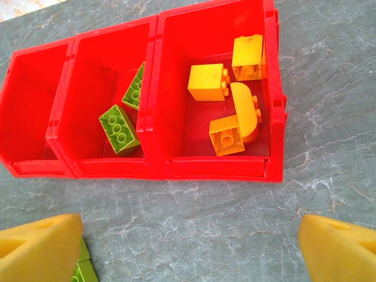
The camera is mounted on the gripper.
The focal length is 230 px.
Measured at the fingertips, my distance to the red plastic bins at <217, 167> is 5 inches.
